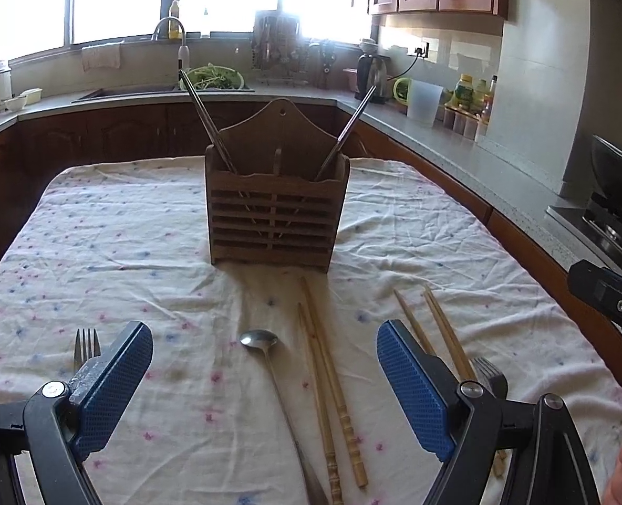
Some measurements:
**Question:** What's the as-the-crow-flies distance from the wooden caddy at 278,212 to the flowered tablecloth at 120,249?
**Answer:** 21.1cm

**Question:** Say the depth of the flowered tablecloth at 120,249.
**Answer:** 36.2cm

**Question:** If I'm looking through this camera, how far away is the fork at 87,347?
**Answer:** 23.1cm

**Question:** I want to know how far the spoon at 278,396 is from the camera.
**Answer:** 24.7cm

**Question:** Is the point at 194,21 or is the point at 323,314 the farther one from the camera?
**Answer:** the point at 194,21

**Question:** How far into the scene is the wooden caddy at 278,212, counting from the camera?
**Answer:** 34.3cm

